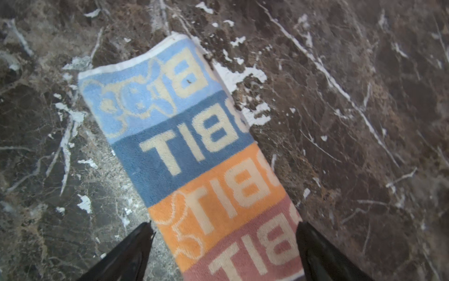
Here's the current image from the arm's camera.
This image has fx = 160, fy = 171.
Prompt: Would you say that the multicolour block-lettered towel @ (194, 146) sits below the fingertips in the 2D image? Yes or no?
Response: No

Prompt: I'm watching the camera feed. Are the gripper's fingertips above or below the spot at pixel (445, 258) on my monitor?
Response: Above

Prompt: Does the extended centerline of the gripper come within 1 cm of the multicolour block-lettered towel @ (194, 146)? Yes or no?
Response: No

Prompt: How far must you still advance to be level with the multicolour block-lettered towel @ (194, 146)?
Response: 8.1 cm

